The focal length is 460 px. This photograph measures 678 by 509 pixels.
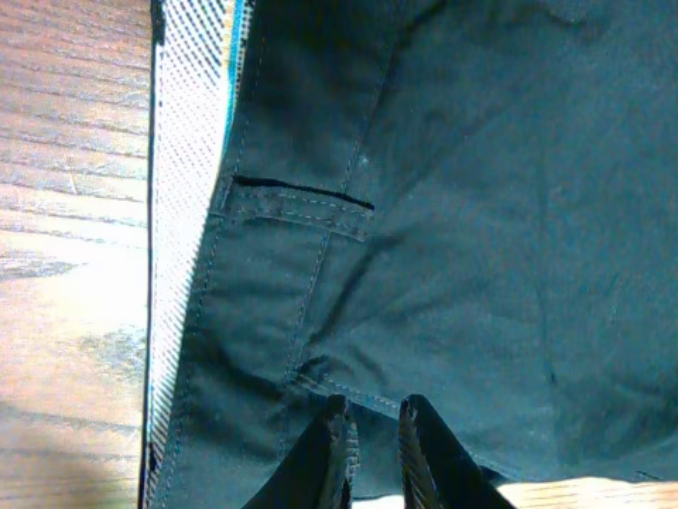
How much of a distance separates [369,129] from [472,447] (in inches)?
6.31

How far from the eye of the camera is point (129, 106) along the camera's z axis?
0.14 m

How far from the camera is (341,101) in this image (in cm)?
14.8

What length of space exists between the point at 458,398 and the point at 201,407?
0.357 ft

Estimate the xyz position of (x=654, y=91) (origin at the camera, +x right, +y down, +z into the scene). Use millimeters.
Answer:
(118, -61, 161)

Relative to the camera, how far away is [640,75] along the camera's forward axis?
0.16 m

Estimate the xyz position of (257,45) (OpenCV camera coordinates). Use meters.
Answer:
(-0.024, -0.062, 0.137)

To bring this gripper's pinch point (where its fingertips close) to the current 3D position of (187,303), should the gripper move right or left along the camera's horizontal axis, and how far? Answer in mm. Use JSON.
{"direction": "left", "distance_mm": 59}

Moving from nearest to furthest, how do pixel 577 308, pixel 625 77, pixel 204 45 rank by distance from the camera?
pixel 204 45 < pixel 625 77 < pixel 577 308

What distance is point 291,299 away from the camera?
0.551 feet

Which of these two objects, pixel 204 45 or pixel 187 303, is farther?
pixel 187 303

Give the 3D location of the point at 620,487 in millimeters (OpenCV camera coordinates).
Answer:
(166, 137, 254)

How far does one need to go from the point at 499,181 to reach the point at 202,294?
0.371ft

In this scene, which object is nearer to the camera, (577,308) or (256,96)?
(256,96)

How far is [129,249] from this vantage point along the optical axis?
157 mm

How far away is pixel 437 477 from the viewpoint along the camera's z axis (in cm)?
6.2

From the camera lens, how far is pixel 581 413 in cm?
22.3

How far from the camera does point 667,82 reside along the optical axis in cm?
16.0

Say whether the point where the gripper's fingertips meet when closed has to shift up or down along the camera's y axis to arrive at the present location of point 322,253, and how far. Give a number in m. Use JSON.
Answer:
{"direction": "up", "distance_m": 0.034}

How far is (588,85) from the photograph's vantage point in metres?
0.15

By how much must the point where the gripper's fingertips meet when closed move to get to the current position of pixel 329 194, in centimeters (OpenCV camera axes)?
(-1.0, -5.5, 6.4)

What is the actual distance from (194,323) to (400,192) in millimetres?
86

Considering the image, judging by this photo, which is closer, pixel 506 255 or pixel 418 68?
pixel 418 68

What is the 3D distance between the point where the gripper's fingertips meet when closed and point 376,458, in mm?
116

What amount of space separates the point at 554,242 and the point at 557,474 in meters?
0.14

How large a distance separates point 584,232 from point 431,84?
0.09 meters

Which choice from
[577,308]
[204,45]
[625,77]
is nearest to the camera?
[204,45]
